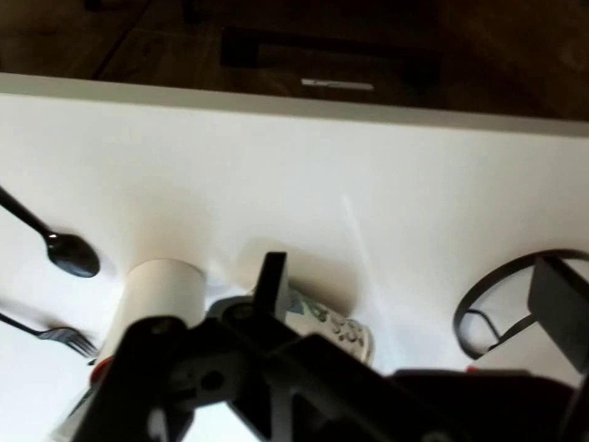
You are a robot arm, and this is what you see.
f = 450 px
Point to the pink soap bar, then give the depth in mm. Not visible
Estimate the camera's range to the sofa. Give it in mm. No sofa in this image
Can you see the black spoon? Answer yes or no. Yes
